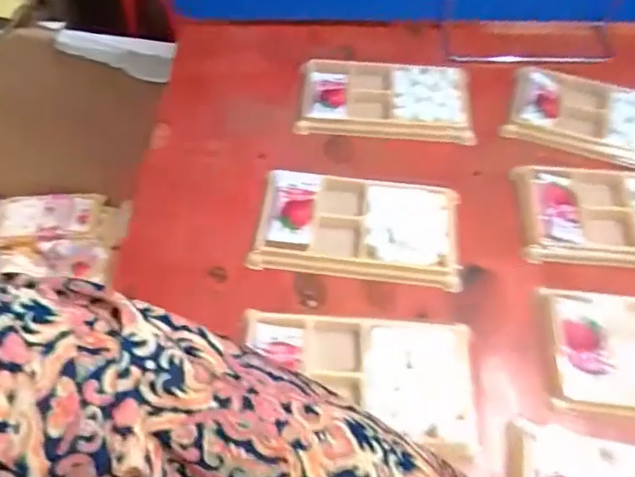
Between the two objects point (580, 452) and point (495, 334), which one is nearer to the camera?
point (580, 452)

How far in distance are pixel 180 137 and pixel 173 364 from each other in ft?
0.960

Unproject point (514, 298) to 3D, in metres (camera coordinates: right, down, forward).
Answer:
(0.126, 0.038, 0.337)

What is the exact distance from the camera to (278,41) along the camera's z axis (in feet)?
1.594

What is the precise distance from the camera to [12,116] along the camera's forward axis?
67.5 cm

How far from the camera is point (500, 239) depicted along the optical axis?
36.4 cm

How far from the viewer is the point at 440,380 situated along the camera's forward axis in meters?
0.302

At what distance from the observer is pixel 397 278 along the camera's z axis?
1.120 ft

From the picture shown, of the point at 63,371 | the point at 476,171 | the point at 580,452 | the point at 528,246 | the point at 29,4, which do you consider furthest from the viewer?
the point at 29,4

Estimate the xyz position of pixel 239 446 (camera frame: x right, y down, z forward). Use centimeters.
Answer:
(-2.3, 6.0, 15.3)

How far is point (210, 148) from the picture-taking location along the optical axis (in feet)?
1.336

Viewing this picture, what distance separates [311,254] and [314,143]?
107mm

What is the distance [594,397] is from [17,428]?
287 millimetres

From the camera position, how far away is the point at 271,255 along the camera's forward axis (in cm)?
34.6

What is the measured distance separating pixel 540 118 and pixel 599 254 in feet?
0.422

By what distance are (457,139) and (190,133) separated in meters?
0.209

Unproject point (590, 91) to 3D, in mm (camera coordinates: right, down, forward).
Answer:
(226, -122, 436)

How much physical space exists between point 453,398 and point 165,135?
0.287 metres

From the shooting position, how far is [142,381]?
5.83 inches

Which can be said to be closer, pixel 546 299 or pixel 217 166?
pixel 546 299

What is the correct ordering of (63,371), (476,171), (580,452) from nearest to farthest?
(63,371)
(580,452)
(476,171)

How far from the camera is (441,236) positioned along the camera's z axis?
1.141ft
